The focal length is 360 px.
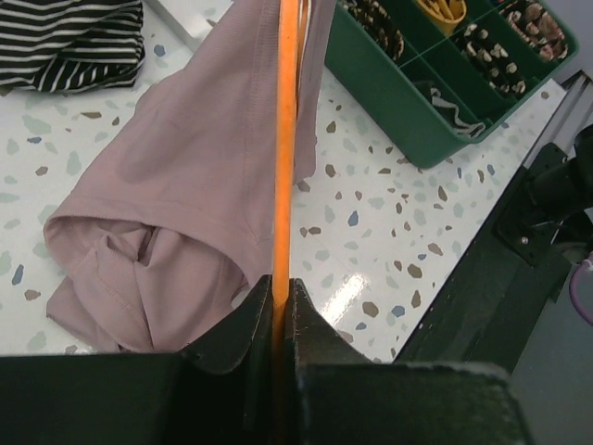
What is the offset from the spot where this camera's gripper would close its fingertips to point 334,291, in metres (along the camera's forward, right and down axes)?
(0.215, 0.041, 0.042)

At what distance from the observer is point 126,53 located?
334 millimetres

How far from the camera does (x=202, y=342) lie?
0.272 feet

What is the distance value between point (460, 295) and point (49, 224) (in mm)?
400

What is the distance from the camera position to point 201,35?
1.281ft

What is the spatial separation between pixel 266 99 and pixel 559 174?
37.6 centimetres

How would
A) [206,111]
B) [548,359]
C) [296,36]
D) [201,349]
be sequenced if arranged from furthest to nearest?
[548,359], [206,111], [296,36], [201,349]

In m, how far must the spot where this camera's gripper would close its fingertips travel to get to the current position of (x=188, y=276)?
0.154

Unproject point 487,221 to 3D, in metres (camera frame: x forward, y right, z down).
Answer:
(0.450, 0.232, -0.005)

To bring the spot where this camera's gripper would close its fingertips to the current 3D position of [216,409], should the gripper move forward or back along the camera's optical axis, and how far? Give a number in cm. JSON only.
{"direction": "back", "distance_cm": 10.3}

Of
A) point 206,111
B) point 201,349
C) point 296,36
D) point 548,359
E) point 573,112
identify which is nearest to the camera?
point 201,349

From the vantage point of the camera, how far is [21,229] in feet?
0.984

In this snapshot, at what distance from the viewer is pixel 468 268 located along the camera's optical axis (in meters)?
0.416

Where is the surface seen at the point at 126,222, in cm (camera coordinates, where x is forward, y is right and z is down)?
(28.5, -13.9, -0.2)

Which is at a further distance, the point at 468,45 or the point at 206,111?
the point at 468,45

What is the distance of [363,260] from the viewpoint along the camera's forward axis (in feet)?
1.257

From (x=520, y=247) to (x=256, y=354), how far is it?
456 mm

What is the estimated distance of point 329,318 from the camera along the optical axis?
0.353 m

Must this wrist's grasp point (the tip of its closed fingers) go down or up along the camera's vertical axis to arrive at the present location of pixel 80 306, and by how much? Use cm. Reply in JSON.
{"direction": "down", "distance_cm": 3.9}

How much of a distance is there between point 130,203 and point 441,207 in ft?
1.116

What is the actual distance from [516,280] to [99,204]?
1.465ft

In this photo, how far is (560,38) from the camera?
1.615 feet

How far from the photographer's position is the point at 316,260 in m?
0.368

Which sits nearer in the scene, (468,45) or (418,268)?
(418,268)

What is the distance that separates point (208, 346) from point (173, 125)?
23.3 centimetres

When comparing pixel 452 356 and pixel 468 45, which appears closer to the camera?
pixel 452 356

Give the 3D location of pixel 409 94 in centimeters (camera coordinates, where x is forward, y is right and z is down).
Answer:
(37.4, 11.1, -13.7)
